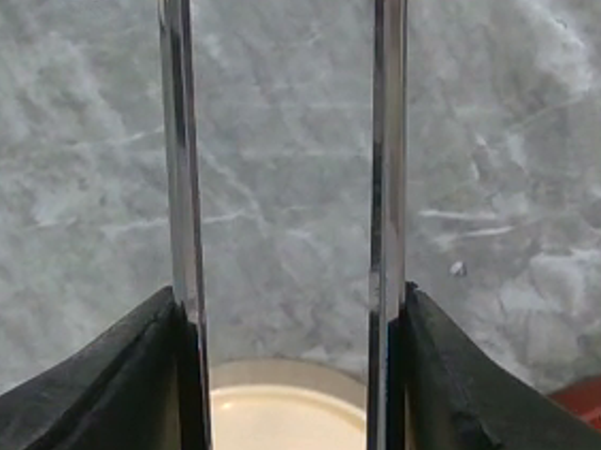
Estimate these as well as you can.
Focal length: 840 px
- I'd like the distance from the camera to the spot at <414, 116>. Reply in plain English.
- Close to 25.7 centimetres.
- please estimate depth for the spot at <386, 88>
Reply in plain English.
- The spot at <386, 88> sits about 25.3 centimetres away.
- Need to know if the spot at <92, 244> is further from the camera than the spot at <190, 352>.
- yep
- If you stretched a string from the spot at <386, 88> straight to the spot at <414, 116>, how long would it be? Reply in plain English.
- approx 1.3 centimetres
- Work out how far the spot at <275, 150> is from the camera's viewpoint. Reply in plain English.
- The depth is 26.3 centimetres.
